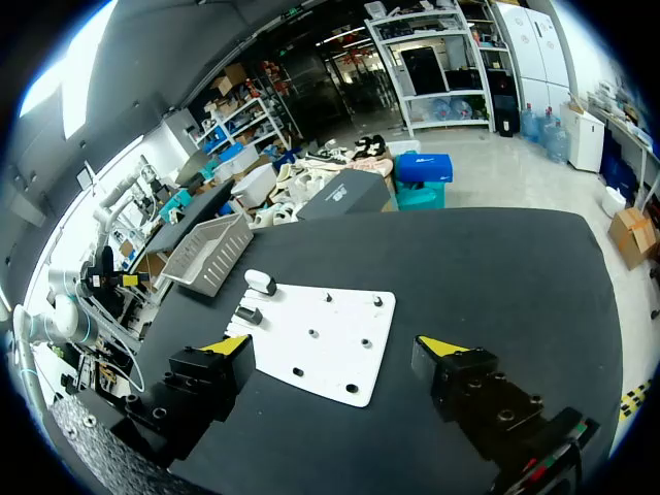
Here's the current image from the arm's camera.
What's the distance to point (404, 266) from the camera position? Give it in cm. Around 32.2 cm
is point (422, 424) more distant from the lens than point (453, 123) Nope
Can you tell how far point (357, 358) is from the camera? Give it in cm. Around 24.9 cm
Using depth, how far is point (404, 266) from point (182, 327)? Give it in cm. Around 56.3 cm
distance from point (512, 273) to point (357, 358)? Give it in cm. Around 24.4 cm
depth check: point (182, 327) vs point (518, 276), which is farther Point (182, 327)
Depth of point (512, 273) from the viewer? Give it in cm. Around 23.0 cm
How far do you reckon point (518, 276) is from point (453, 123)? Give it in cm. Around 290.3 cm
